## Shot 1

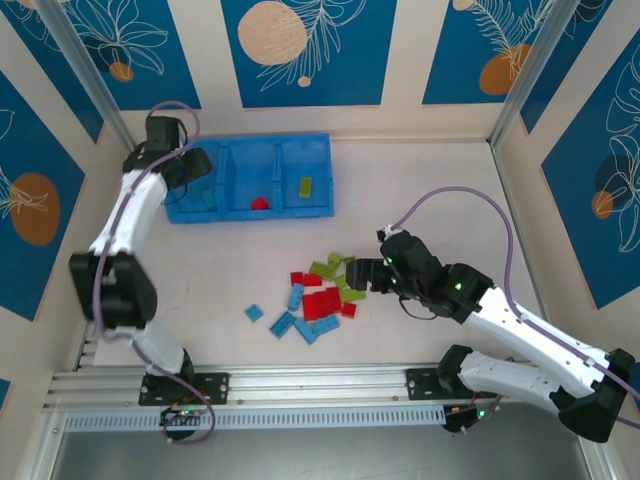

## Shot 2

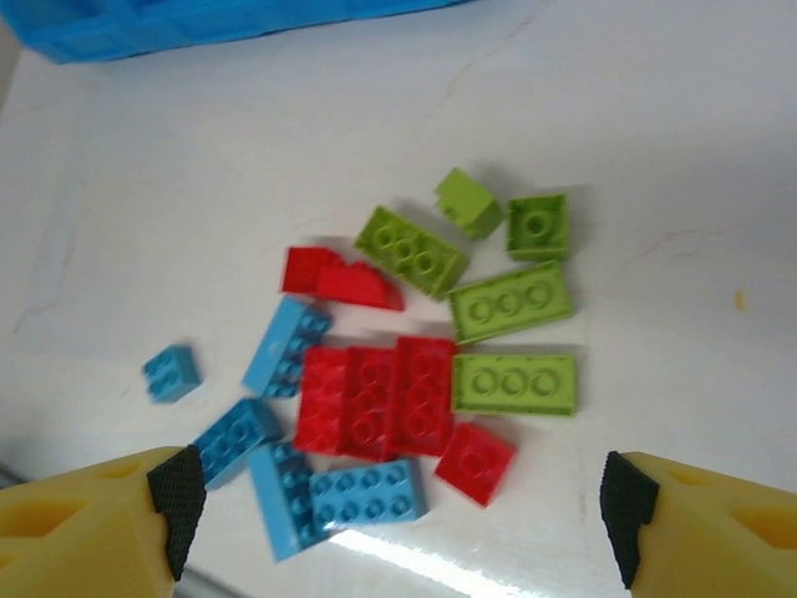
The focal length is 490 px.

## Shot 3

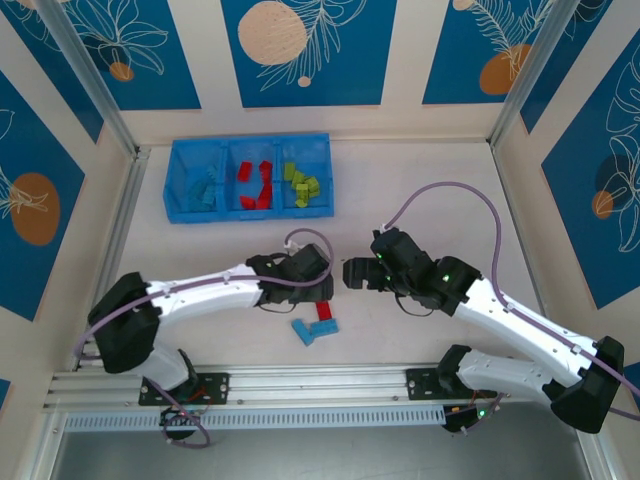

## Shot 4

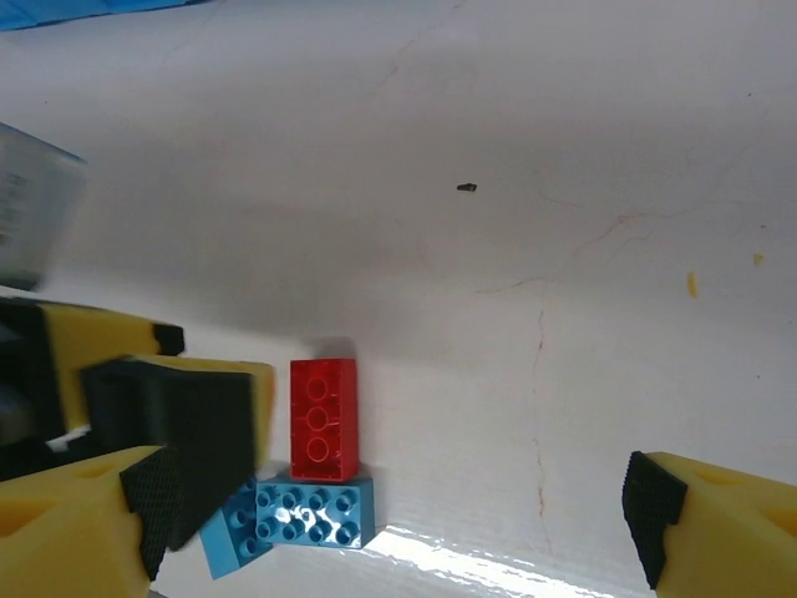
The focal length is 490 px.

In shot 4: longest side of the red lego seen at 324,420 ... 2.5 inches.
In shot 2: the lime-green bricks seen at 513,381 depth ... 10.3 inches.
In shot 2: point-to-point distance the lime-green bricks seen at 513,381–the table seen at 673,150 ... 5.9 inches.
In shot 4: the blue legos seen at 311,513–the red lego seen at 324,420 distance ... 1.9 inches.
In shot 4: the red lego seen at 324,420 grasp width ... 1.4 inches.
